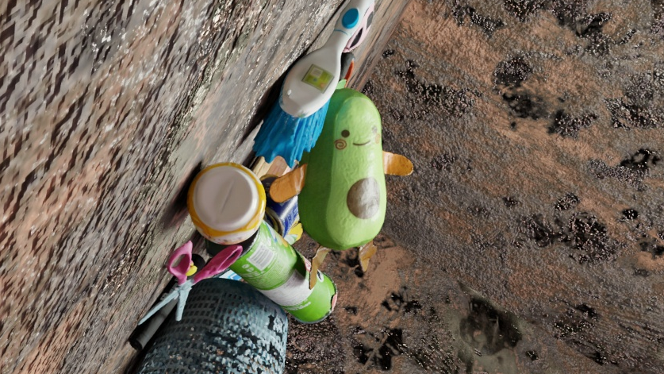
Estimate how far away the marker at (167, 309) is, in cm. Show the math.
Edges: (203, 257), (133, 347)
Actual span across the view ≈ 12.4 cm
Span in the image = sqrt((203 - 133)^2 + (347 - 257)^2) = 114 px
Focal length ≈ 730 px
Distance = focal length * actual span / span in the image = 730 * 12.4 / 114 = 79.4 cm
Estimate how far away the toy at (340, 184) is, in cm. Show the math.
Edges: (343, 81), (310, 287)
Actual span across the view ≈ 24.9 cm
Span in the image = sqrt((343 - 310)^2 + (287 - 81)^2) = 209 px
Distance = focal length * actual span / span in the image = 730 * 24.9 / 209 = 87.0 cm
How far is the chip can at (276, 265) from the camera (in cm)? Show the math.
Edges: (242, 243), (326, 317)
Actual span across the view ≈ 13.4 cm
Span in the image = sqrt((326 - 242)^2 + (317 - 243)^2) = 112 px
Distance = focal length * actual span / span in the image = 730 * 13.4 / 112 = 87.3 cm
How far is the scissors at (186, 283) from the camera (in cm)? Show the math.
Edges: (138, 323), (242, 248)
Actual span across the view ≈ 13.1 cm
Span in the image = sqrt((242 - 138)^2 + (323 - 248)^2) = 128 px
Distance = focal length * actual span / span in the image = 730 * 13.1 / 128 = 74.7 cm
